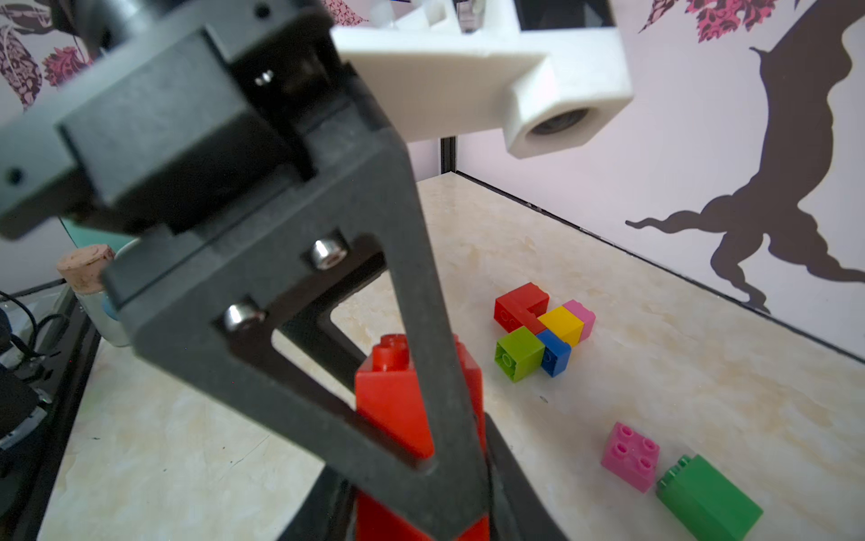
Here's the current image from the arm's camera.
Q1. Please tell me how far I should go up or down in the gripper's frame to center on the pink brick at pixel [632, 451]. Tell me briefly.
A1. It's 15.0cm down in the gripper's frame.

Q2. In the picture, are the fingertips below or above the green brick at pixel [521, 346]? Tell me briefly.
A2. In the picture, the fingertips are below the green brick at pixel [521, 346].

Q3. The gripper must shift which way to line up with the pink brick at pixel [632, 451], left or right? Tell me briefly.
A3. Right, as far as I can tell.

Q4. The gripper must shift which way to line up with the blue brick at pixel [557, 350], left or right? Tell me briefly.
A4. Right, as far as I can tell.

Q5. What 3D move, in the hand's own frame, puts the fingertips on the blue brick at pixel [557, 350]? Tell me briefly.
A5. Shift 13.6cm right, 12.6cm down and 17.6cm forward.

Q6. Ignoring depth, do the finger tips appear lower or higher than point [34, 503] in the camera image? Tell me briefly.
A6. In the camera image, the finger tips appear higher than point [34, 503].

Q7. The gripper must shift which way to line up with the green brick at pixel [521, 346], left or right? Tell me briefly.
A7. Right, as far as I can tell.

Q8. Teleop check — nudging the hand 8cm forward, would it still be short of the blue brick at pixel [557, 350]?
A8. Yes

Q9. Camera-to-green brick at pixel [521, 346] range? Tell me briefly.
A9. It's 31.3cm away.

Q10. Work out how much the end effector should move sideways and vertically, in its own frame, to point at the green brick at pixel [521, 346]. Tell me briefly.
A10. It's 10.1cm right and 12.6cm down in the gripper's frame.

